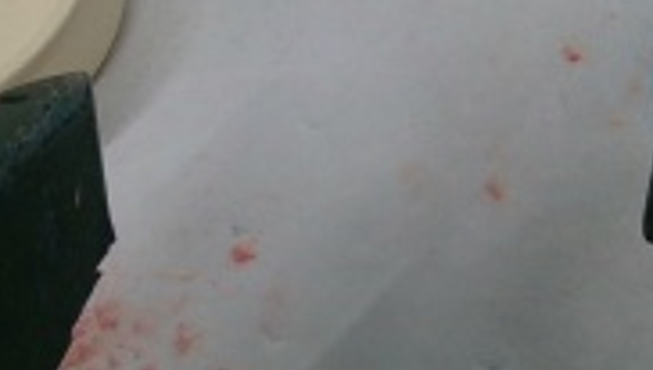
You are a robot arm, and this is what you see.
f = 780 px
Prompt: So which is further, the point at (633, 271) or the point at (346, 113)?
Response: the point at (346, 113)

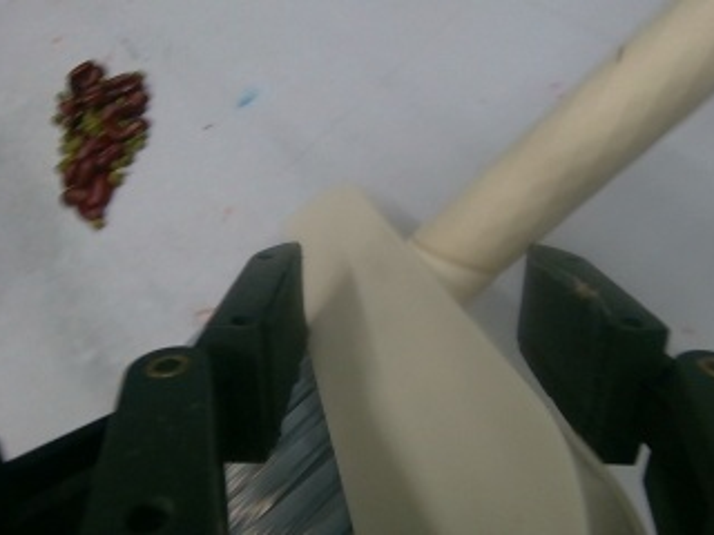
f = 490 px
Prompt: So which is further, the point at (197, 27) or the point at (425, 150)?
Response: the point at (197, 27)

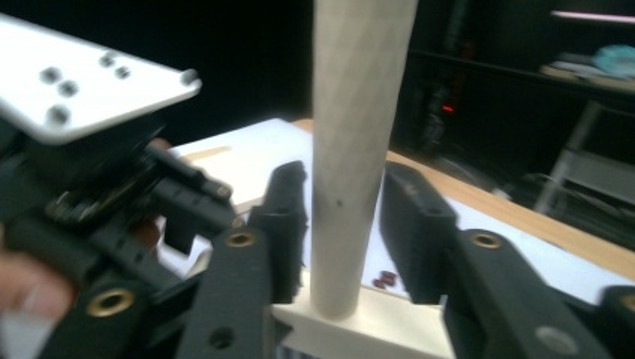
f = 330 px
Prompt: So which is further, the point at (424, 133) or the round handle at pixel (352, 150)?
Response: the point at (424, 133)

